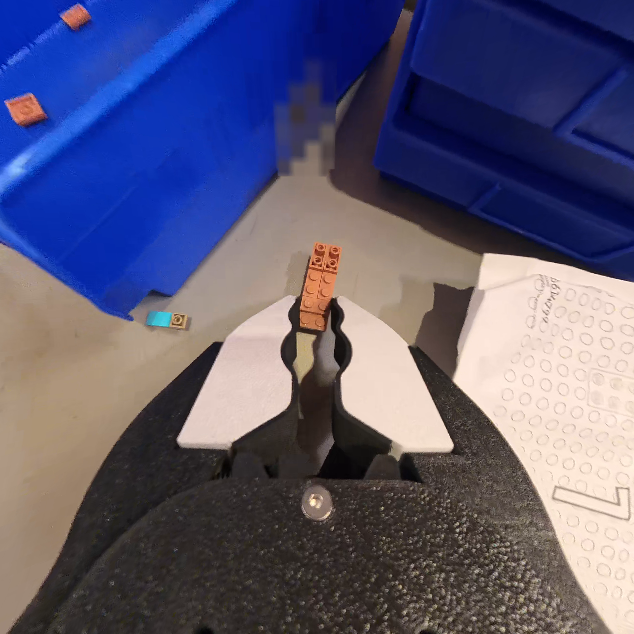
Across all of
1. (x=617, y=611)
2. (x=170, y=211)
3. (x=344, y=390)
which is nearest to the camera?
(x=344, y=390)

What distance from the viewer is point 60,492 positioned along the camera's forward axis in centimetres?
13.0

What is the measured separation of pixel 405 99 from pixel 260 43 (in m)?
0.071

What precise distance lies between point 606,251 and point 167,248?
224 millimetres

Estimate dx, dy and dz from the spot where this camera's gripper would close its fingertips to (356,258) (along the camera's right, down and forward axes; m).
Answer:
(0.026, -0.029, 0.026)

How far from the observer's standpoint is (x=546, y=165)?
12.3 cm

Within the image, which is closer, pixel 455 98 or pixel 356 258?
pixel 455 98

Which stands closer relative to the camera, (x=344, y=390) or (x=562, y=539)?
(x=344, y=390)

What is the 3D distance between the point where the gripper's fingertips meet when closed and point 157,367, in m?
0.095

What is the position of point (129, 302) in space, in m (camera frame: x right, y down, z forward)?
(-0.083, -0.007, 0.118)

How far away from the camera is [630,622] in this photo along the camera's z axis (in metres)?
0.126

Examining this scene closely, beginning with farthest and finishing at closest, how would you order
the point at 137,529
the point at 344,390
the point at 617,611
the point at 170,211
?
the point at 617,611 > the point at 170,211 > the point at 344,390 > the point at 137,529

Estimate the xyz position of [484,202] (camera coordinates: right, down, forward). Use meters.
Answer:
(0.092, -0.063, 0.146)

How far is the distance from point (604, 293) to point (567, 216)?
4.3 cm

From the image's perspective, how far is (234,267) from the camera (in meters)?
0.162

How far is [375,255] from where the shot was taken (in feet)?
0.564

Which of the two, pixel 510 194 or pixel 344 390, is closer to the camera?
pixel 344 390

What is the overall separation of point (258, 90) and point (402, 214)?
0.111 meters

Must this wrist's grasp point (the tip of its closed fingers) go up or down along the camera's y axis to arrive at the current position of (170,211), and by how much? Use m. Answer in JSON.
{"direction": "up", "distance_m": 0.033}

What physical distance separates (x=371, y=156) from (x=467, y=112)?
0.079 m

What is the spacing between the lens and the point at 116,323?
0.489 ft

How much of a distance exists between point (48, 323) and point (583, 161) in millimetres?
271

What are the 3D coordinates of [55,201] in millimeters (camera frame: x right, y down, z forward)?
(-63, -28, 64)

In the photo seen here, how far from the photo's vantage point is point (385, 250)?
173 millimetres

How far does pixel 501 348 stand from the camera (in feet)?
0.411

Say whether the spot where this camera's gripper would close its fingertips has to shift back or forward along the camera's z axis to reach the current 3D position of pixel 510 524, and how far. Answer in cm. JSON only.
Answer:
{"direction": "back", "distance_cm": 9.3}

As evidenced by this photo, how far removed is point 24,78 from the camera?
0.568 feet
